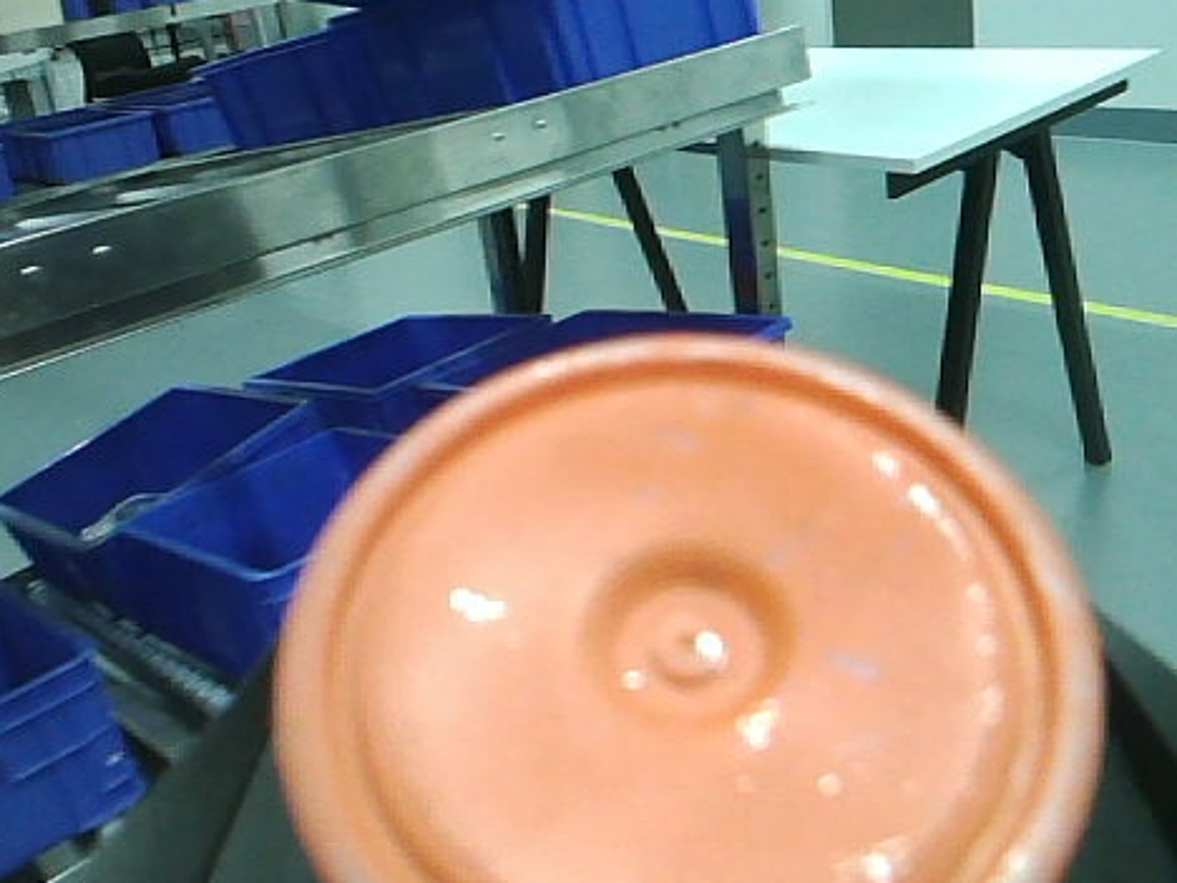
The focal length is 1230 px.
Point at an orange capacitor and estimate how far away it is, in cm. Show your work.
Pixel: (687, 657)
Edges: (280, 659), (1100, 659)
Span in the image = 1100 − 280 = 820 px
Physical span ≈ 5.5 cm
Depth = focal length × physical span / span in the image = 1230 × 5.5 / 820 = 8.2 cm
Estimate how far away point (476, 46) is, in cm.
144.1
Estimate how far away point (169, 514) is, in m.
1.476
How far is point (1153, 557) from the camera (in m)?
1.800
